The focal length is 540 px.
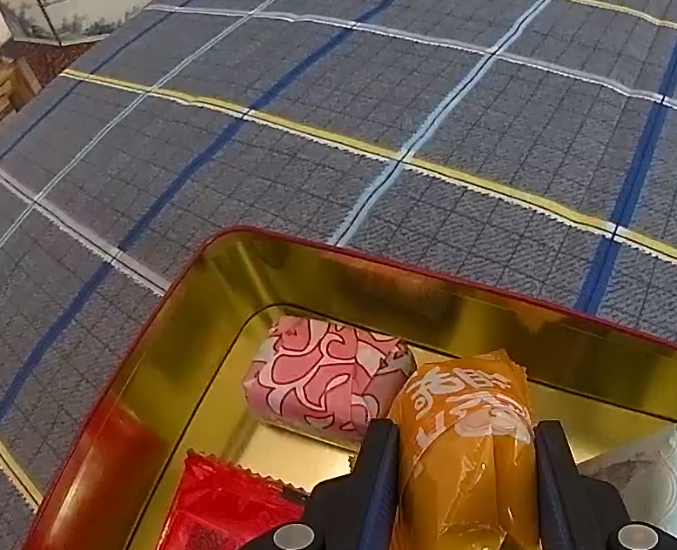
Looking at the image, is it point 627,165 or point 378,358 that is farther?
point 627,165

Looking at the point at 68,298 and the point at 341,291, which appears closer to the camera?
the point at 341,291

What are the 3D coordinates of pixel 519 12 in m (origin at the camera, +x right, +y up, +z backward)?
(0.117, 0.185, -0.326)

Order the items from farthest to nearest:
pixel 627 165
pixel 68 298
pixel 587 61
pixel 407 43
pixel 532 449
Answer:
pixel 407 43 → pixel 587 61 → pixel 68 298 → pixel 627 165 → pixel 532 449

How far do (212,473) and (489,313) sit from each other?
0.337 feet

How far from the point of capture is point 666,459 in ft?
0.337

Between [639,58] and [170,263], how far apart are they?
29.2cm

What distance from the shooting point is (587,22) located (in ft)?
1.012

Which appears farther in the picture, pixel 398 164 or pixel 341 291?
pixel 398 164

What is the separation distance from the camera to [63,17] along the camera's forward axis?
1280 millimetres

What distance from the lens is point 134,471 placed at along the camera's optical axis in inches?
6.51

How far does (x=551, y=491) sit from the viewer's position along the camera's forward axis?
0.293ft

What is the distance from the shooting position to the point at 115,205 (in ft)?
0.924

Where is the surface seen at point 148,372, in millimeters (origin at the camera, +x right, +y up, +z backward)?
(-62, -30, -162)

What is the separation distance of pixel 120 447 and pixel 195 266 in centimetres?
6.3

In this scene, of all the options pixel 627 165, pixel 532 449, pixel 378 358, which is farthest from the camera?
pixel 627 165

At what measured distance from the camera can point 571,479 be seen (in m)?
0.090

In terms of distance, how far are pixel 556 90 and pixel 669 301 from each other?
0.143 m

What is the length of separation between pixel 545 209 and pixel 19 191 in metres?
0.332

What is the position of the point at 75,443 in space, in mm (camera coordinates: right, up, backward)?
(-80, -47, -139)

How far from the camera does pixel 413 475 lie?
10.8 centimetres

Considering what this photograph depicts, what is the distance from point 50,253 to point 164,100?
0.425ft

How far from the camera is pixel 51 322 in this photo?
24.1cm
